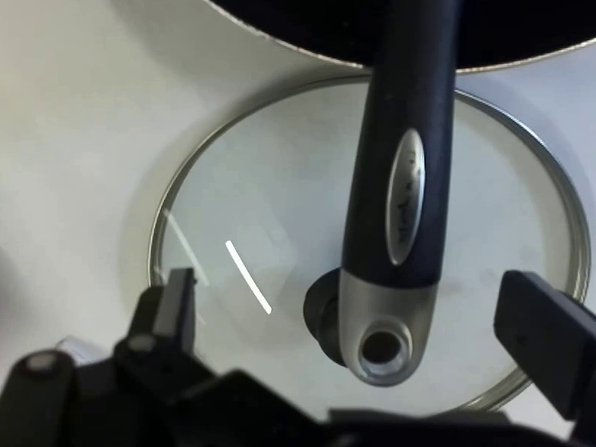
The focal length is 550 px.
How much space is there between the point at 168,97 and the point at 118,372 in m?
0.210

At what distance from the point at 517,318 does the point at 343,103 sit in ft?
0.538

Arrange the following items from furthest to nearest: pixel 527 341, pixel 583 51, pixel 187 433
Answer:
1. pixel 583 51
2. pixel 527 341
3. pixel 187 433

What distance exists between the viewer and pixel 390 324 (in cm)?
16.9

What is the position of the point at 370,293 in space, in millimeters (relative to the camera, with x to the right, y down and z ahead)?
(21, 21, 168)

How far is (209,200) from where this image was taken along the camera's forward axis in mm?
316

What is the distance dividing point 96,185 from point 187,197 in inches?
2.15

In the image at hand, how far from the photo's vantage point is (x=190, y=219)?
1.053 ft

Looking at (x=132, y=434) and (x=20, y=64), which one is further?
(x=20, y=64)

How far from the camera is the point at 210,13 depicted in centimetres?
27.3

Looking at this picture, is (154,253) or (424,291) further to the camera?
(154,253)

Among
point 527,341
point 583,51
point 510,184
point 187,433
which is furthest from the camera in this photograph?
point 510,184

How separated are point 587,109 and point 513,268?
93mm

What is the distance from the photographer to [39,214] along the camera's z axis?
1.059ft

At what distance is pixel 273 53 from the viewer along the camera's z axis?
28.1cm

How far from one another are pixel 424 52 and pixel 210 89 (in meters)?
0.151

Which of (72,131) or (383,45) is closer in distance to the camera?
(383,45)

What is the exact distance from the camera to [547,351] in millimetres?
143

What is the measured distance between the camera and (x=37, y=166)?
12.20 inches

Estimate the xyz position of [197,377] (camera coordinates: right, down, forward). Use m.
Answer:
(-0.019, 0.029, 0.103)

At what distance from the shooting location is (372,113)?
0.167m

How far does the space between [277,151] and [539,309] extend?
0.596 ft

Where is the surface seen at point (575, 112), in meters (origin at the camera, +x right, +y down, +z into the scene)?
(0.136, -0.055, 0.293)
